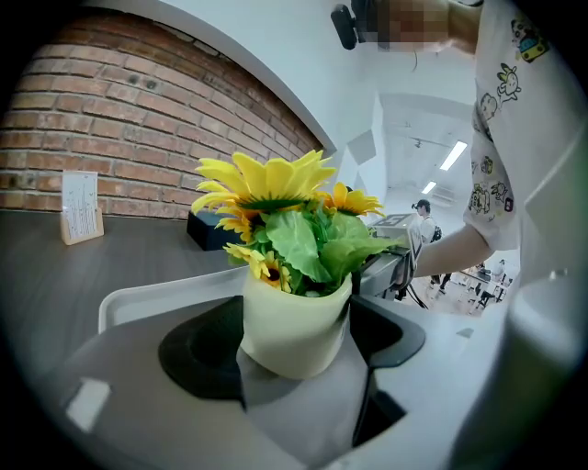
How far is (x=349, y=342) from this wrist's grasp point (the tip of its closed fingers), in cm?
11.8

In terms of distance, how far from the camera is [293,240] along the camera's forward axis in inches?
3.44

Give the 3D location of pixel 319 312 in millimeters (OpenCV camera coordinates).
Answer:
(14, 48, 77)

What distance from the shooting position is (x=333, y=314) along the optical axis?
0.081 meters

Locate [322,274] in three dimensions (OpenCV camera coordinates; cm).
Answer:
(1.8, 2.8, 8.9)

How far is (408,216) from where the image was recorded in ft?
0.615

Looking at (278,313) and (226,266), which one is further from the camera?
(226,266)

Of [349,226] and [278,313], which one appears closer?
[278,313]

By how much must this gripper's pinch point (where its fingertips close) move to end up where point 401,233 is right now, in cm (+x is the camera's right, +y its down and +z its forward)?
(13.9, -5.3, 5.8)

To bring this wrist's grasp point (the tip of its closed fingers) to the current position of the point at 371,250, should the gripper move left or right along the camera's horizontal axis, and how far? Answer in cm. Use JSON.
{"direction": "right", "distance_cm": 3.9}

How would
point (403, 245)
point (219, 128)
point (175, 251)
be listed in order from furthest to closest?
point (219, 128)
point (175, 251)
point (403, 245)

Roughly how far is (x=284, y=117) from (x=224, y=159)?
0.418 m

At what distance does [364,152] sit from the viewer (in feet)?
3.346

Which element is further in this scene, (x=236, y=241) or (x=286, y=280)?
(x=236, y=241)

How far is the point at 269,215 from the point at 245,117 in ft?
2.163

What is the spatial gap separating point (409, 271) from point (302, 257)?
0.572 ft

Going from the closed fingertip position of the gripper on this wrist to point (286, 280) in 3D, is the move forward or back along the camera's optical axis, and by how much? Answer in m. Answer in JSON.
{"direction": "back", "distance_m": 0.023}

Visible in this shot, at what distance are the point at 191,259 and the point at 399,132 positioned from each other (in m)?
3.575

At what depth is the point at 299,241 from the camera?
8.9 centimetres

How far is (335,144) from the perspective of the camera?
34.22 inches

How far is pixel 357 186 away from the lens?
5.767 feet

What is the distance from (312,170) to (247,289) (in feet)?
0.295

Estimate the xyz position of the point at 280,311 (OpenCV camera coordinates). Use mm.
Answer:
(-9, 47, 76)

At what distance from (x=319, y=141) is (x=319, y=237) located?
1.088 metres

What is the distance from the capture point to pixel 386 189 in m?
4.237

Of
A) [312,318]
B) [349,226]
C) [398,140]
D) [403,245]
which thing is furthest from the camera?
[398,140]

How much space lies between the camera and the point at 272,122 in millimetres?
587
